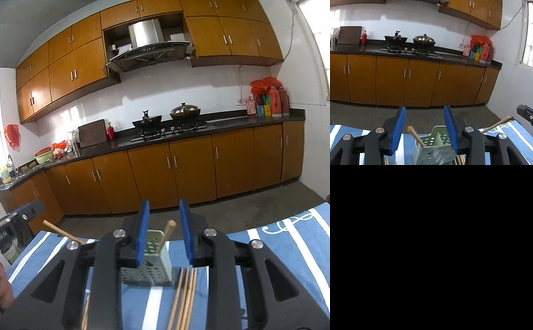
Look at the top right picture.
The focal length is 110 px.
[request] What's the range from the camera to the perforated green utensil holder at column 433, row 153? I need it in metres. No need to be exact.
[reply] roughly 0.25 m
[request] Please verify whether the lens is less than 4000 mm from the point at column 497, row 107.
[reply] yes
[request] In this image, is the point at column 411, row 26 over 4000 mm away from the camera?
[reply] no
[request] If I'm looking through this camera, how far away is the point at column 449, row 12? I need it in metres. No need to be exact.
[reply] roughly 1.55 m
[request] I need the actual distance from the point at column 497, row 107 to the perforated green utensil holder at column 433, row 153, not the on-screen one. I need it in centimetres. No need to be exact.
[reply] roughly 195 cm
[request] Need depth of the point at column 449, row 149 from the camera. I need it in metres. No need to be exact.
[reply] roughly 0.26 m
